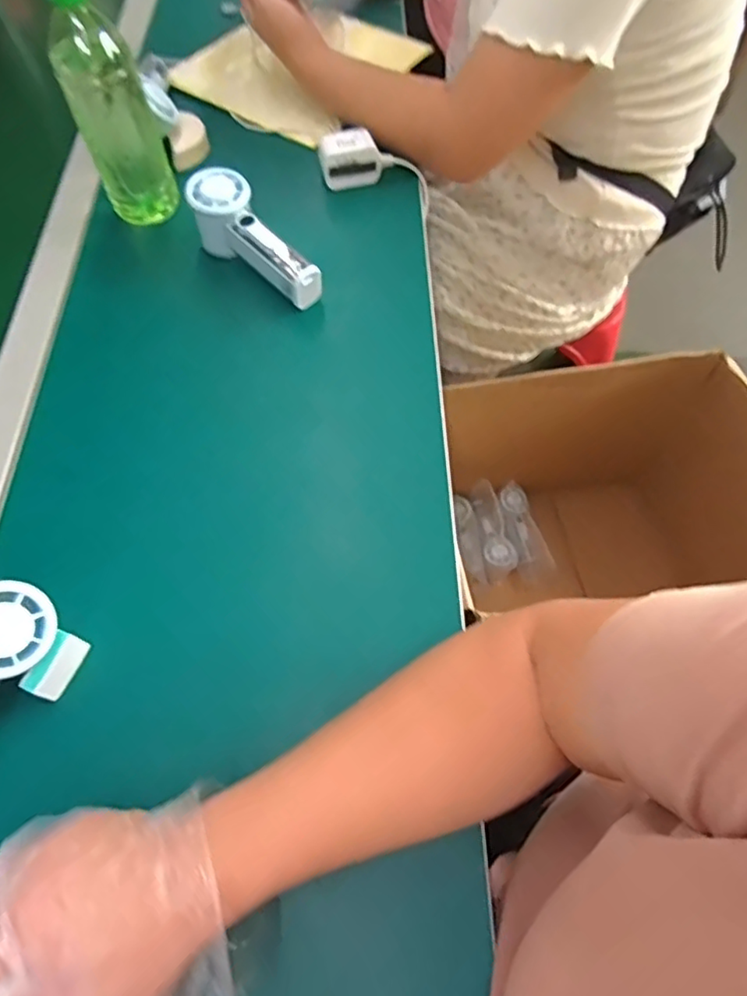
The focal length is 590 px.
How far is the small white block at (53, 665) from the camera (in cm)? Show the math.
Opposite edges: (75, 635), (34, 697)
Actual size ≈ 4.9 cm
Apparent size = √((75 - 34)² + (697 - 635)²) = 74 px
Distance = focal length × actual size / apparent size = 590 × 4.9 / 74 = 39.1 cm
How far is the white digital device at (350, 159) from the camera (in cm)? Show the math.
Opposite edges: (320, 165), (381, 153)
Actual size ≈ 6.7 cm
Apparent size = √((381 - 320)² + (165 - 153)²) = 62 px
Distance = focal length × actual size / apparent size = 590 × 6.7 / 62 = 63.8 cm
